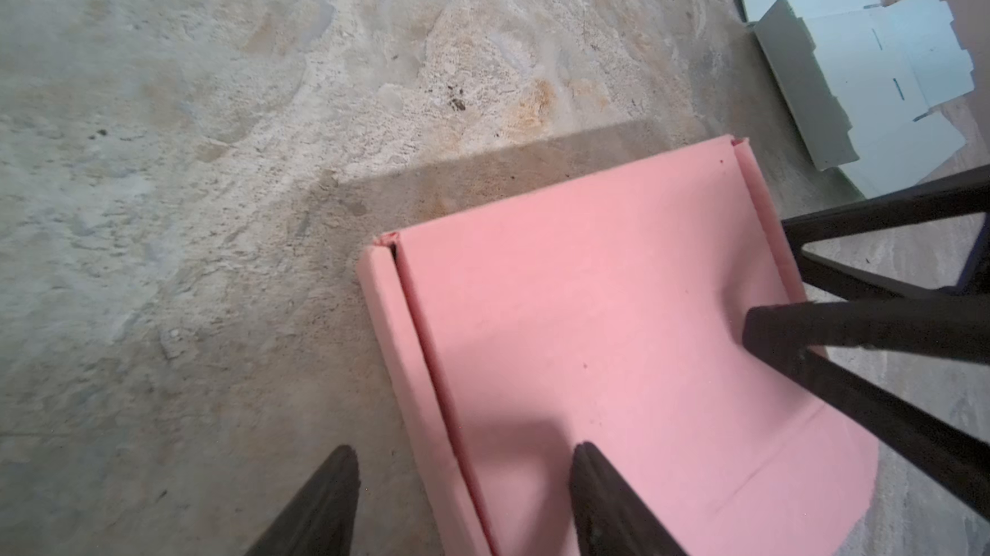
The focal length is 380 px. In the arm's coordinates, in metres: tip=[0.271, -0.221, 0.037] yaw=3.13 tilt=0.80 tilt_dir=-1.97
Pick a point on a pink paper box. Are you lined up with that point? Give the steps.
Pink paper box: at (558, 306)
Spot straight below the gripper: (460, 465)
Gap right in the picture ≈ 0.026 m
Gap up in the picture ≈ 0.037 m
Picture right, in the arm's axes = (cos(yaw), sin(yaw)) = (cos(3.13), sin(3.13)) = (-1.000, 0.012)
Picture up, in the arm's axes = (-sin(yaw), cos(yaw)) = (-0.012, -1.000)
Move = gap right * picture right + gap up * picture up = 0.026 * (-1.000, 0.012) + 0.037 * (-0.012, -1.000) = (-0.026, -0.037) m
Target = tip + move = (0.271, -0.221) + (-0.026, -0.037) = (0.245, -0.258) m
Distance to move = sqrt((-0.026)^2 + (-0.037)^2) = 0.045 m
Lined up (within 0.02 m)? 0.045 >= 0.02, so no
